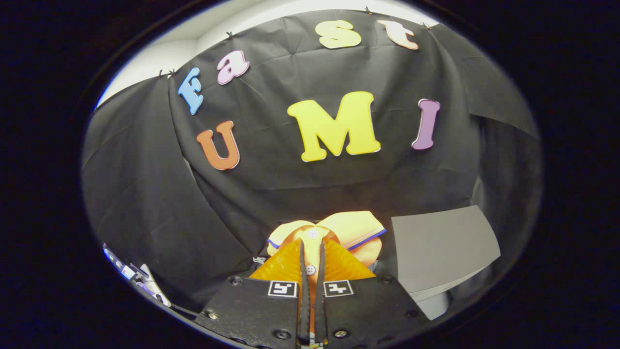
The spot at (296, 76) sits 20.3 inches from the camera.
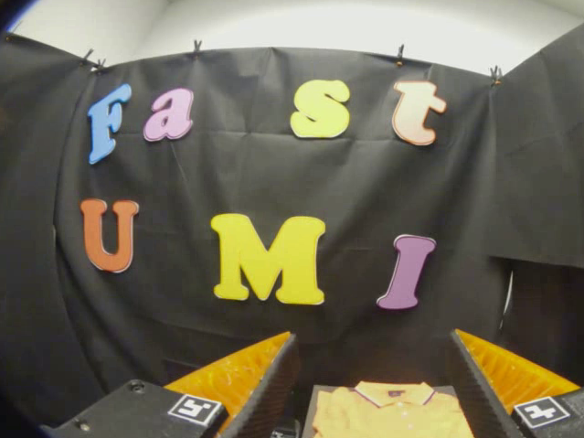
The spot at (383, 200) sits 34.2 inches from the camera.
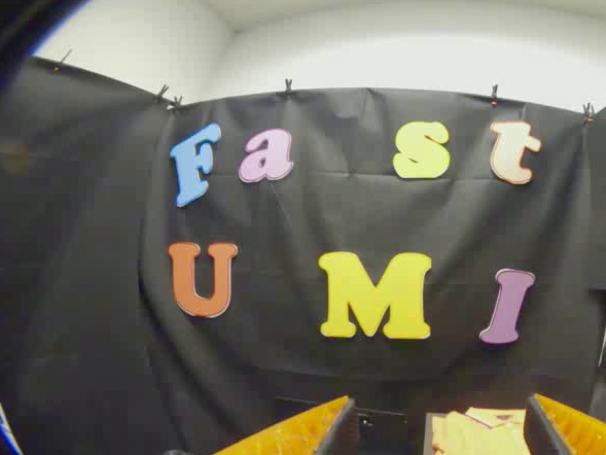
The spot at (391, 138) sits 42.1 inches from the camera.
